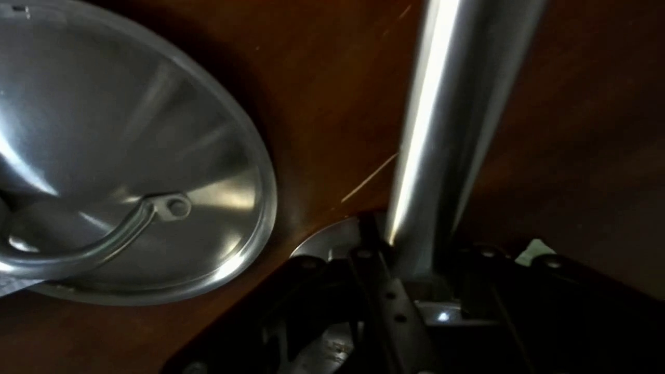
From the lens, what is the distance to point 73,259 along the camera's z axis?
0.165 metres

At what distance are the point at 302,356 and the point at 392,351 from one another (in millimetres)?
44

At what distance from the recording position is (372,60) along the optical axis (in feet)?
0.549

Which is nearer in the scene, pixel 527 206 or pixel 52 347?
pixel 527 206

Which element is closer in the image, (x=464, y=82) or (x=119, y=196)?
(x=464, y=82)

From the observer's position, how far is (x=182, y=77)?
0.539ft

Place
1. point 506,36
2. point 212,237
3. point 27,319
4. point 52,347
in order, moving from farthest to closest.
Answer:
point 52,347 > point 27,319 > point 212,237 > point 506,36

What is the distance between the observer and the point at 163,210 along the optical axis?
200mm

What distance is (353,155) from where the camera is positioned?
0.198 meters

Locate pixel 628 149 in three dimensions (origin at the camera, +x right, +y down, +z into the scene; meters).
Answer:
(0.160, -0.022, 0.207)

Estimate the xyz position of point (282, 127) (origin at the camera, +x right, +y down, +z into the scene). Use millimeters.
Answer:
(-25, -30, 187)

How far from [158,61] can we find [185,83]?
13 millimetres

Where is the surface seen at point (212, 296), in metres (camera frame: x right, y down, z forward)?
(-0.084, 0.074, 0.263)

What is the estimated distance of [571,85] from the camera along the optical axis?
7.13 inches

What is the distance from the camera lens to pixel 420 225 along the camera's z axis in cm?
12.4

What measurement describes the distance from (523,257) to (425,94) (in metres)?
0.199

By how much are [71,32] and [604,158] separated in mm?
263

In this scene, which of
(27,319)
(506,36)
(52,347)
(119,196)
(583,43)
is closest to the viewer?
(506,36)

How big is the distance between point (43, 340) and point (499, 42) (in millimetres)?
353

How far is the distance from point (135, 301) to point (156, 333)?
0.048m

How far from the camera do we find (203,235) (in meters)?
0.225

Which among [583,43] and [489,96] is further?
[583,43]

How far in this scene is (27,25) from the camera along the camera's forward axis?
148mm
